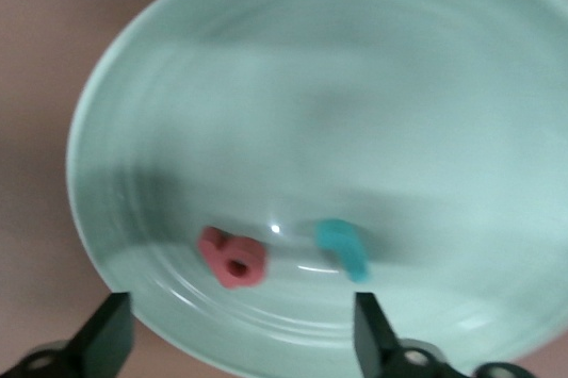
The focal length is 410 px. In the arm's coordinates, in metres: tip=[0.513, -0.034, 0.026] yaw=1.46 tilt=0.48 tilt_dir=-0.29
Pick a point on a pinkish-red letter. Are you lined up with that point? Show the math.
Pinkish-red letter: pixel (234, 258)
Where the gripper would land: (249, 268)
Gap right in the picture ≈ -0.006 m
Gap up in the picture ≈ 0.006 m
Picture right, in the arm's axes = (cos(yaw), sin(yaw)) = (cos(1.46), sin(1.46)) = (0.111, 0.994)
Picture up, in the arm's axes = (-sin(yaw), cos(yaw)) = (-0.994, 0.111)
Move = gap right × picture right + gap up × picture up = -0.006 × (0.111, 0.994) + 0.006 × (-0.994, 0.111) = (-0.007, -0.005) m
Target = tip + move = (0.513, -0.034) + (-0.007, -0.005) = (0.506, -0.039) m
Distance to move = √((-0.007)² + (-0.005)²) = 0.009 m
Lined up (within 0.02 m)? 0.009 < 0.02, so yes
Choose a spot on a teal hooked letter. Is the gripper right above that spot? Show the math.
Teal hooked letter: pixel (342, 248)
Where the gripper would land: (249, 268)
Gap right in the picture ≈ 0.039 m
Gap up in the picture ≈ 0.013 m
Picture right, in the arm's axes = (cos(yaw), sin(yaw)) = (cos(1.46), sin(1.46)) = (0.111, 0.994)
Picture up, in the arm's axes = (-sin(yaw), cos(yaw)) = (-0.994, 0.111)
Move = gap right × picture right + gap up × picture up = 0.039 × (0.111, 0.994) + 0.013 × (-0.994, 0.111) = (-0.009, 0.040) m
Target = tip + move = (0.513, -0.034) + (-0.009, 0.040) = (0.504, 0.006) m
Distance to move = √((-0.009)² + 0.040²) = 0.041 m
Lined up (within 0.02 m)? 0.041 ≥ 0.02, so no
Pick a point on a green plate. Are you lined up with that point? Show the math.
Green plate: pixel (352, 60)
Where the gripper would land: (249, 268)
Gap right in the picture ≈ 0.037 m
Gap up in the picture ≈ 0.093 m
Picture right, in the arm's axes = (cos(yaw), sin(yaw)) = (cos(1.46), sin(1.46)) = (0.111, 0.994)
Picture up, in the arm's axes = (-sin(yaw), cos(yaw)) = (-0.994, 0.111)
Move = gap right × picture right + gap up × picture up = 0.037 × (0.111, 0.994) + 0.093 × (-0.994, 0.111) = (-0.088, 0.047) m
Target = tip + move = (0.513, -0.034) + (-0.088, 0.047) = (0.425, 0.013) m
Distance to move = √((-0.088)² + 0.047²) = 0.100 m
Lined up (within 0.02 m)? 0.100 ≥ 0.02, so no
